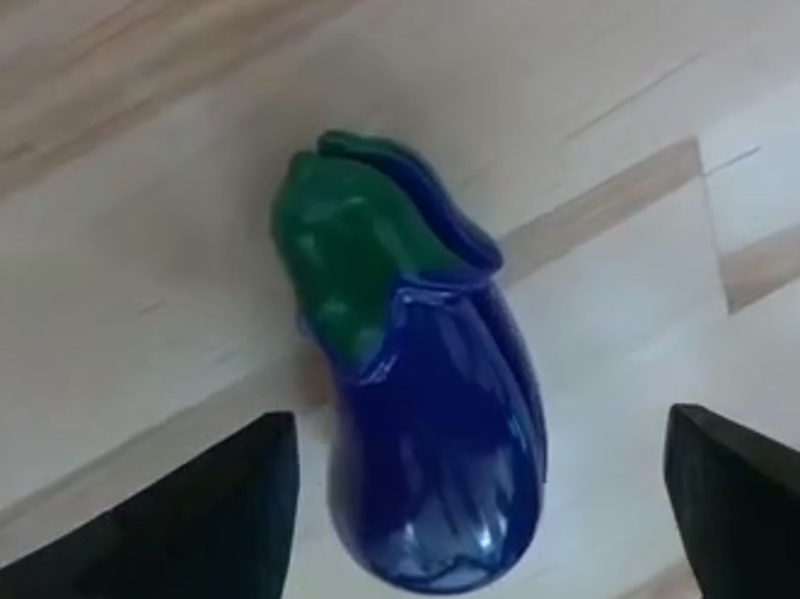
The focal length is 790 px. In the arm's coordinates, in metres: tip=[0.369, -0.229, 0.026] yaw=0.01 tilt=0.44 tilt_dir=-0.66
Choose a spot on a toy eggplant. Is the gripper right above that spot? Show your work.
Toy eggplant: pixel (424, 409)
Going straight down, the gripper lands at: (476, 440)
Error right in the picture ≈ -0.007 m
Error up in the picture ≈ 0.006 m
Picture right, in the arm's axes = (cos(yaw), sin(yaw)) = (cos(0.01), sin(0.01)) = (1.000, 0.010)
Picture up, in the arm's axes = (-sin(yaw), cos(yaw)) = (-0.010, 1.000)
Move = error right × picture right + error up × picture up = -0.007 × (1.000, 0.010) + 0.006 × (-0.010, 1.000) = (-0.007, 0.006) m
Goal = tip + move = (0.369, -0.229) + (-0.007, 0.006) = (0.362, -0.223) m
Distance to move = √((-0.007)² + 0.006²) = 0.009 m
Lined up (within 0.02 m)? 0.009 < 0.02, so yes
